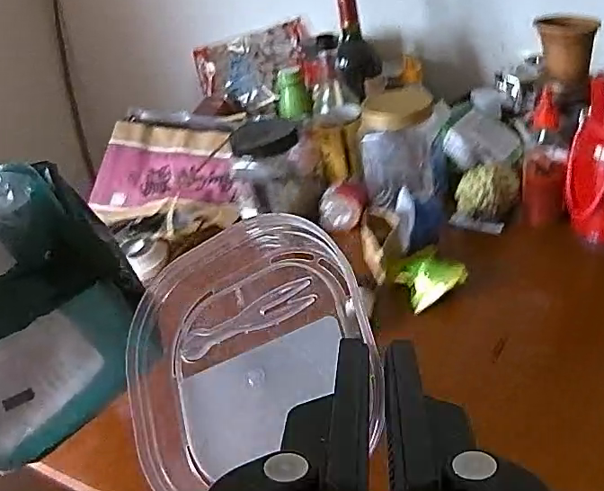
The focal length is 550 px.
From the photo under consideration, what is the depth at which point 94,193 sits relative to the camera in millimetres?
847

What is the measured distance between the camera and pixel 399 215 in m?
0.656

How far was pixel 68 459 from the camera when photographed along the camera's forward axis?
515mm

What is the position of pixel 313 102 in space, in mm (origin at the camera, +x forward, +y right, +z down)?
(819, 15, -218)

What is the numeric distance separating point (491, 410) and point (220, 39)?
84.8 cm

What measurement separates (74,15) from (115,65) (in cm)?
15.7

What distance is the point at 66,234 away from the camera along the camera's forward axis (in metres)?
0.208

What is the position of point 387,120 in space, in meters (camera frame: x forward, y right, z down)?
(0.651, 0.103, -0.152)

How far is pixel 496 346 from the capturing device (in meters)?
0.514

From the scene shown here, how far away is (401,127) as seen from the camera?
65.2 cm

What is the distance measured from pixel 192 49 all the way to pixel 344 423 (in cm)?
106.9

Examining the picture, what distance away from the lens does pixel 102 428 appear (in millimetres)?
542

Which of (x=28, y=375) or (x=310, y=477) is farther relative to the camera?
(x=28, y=375)

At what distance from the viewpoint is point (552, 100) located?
59.3 centimetres

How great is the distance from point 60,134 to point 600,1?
44.81 inches

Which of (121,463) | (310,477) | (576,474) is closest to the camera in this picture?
(310,477)

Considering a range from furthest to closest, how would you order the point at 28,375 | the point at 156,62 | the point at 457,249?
the point at 156,62 > the point at 457,249 > the point at 28,375

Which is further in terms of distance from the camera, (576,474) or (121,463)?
(121,463)

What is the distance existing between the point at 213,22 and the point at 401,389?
102.2 cm

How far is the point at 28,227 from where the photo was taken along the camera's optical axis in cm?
20.0

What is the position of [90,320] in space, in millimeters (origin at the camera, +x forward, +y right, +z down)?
(210, -86, 30)

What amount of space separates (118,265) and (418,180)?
20.63 inches
